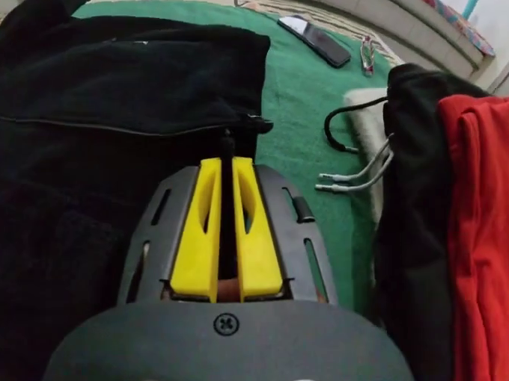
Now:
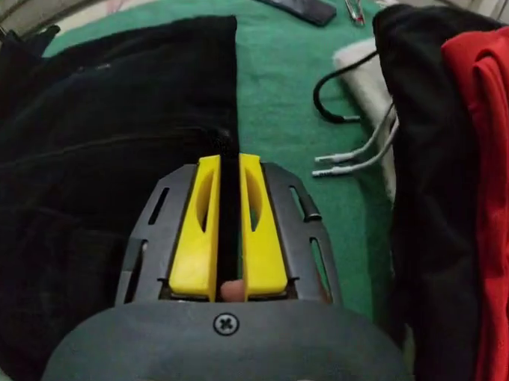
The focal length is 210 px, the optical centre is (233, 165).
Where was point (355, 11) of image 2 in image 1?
[367, 62]
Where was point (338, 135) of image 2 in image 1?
[339, 160]
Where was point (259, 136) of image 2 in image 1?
[274, 145]
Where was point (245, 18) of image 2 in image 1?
[274, 42]
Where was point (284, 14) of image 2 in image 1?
[306, 48]
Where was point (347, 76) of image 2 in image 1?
[354, 114]
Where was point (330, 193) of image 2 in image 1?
[327, 206]
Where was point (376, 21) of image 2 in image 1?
[392, 73]
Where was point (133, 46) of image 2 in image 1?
[172, 35]
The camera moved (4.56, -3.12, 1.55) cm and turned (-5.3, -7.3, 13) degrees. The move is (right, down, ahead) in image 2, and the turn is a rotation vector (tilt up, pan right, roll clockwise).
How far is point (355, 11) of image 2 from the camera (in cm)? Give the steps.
Same point in image 1: (367, 62)
Lens distortion: too large to triangulate
Estimated depth ~ 33.5 cm
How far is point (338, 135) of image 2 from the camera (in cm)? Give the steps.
Same point in image 1: (339, 160)
Lens distortion: too large to triangulate
Estimated depth ~ 22.8 cm
